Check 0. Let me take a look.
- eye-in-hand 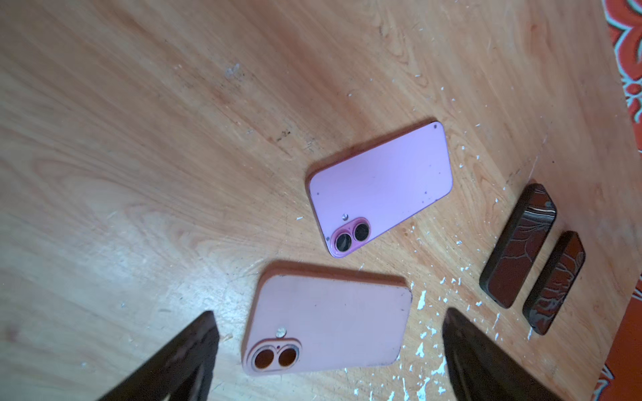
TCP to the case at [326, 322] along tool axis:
0.059 m.
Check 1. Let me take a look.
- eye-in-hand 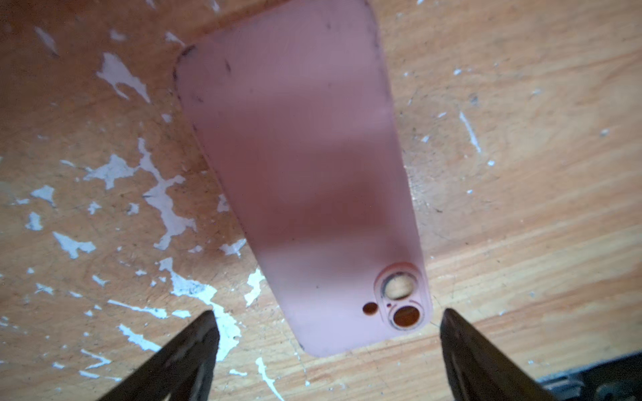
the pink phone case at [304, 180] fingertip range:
0.056 m.
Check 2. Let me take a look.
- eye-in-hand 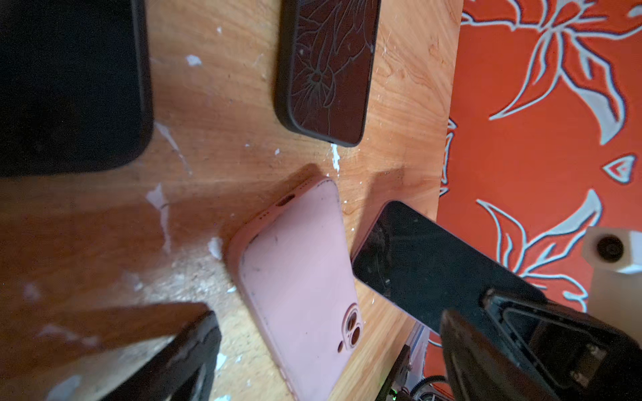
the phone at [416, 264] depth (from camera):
0.180 m.
